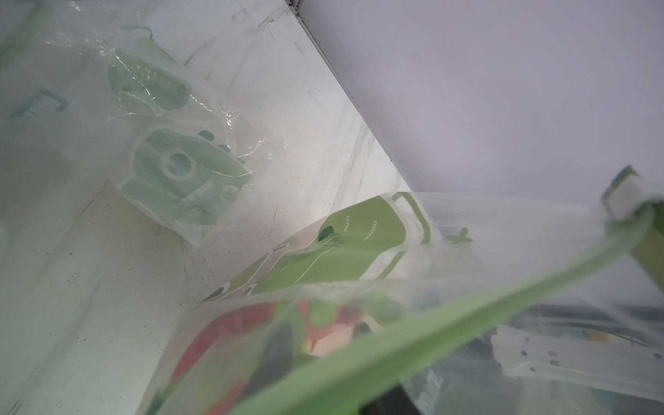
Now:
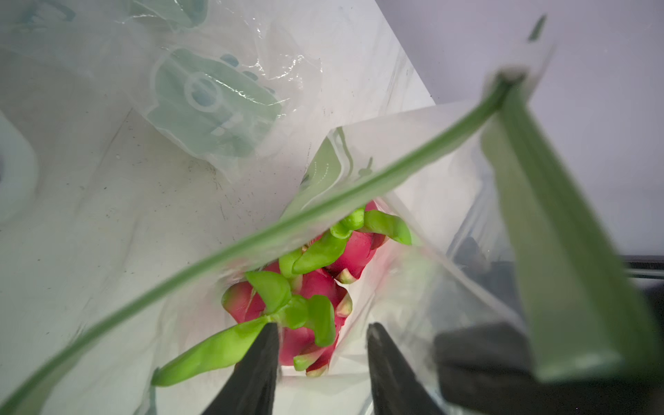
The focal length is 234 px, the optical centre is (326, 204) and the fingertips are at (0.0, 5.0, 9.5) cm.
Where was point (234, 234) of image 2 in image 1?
[196, 295]
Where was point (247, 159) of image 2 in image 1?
[214, 223]
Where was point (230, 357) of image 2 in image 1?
out of view
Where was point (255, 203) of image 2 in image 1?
[220, 264]
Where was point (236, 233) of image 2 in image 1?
[198, 294]
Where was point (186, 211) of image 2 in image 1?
[148, 274]
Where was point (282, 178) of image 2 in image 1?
[248, 238]
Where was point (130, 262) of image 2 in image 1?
[84, 328]
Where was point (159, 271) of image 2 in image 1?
[114, 337]
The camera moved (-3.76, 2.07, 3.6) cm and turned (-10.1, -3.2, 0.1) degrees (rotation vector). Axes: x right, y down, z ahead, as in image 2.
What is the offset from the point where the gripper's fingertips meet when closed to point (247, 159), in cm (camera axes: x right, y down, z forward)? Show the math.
In image 1: (214, 223)
Lens distortion: small, but non-square pixels can throw off triangulation
Depth ≈ 31.4 cm
Right of the camera ≈ -10.6 cm
Down from the camera ≈ -5.6 cm
Offset = (right, down, depth) − fingertips = (-10.6, -5.6, 31.4) − (0.0, 5.0, 9.5) = (-10.6, -10.6, 21.9) cm
Would closing now pinch that exact spot? no
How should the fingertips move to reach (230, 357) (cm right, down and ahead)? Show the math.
In image 1: out of view, so can't triangulate
Depth ≈ 13.7 cm
Right of the camera ≈ -5.7 cm
Down from the camera ≈ 8.4 cm
Offset = (right, down, depth) − fingertips = (-5.7, 8.4, 13.7) − (0.0, 5.0, 9.5) = (-5.7, 3.4, 4.2) cm
Would closing now pinch that exact spot? no
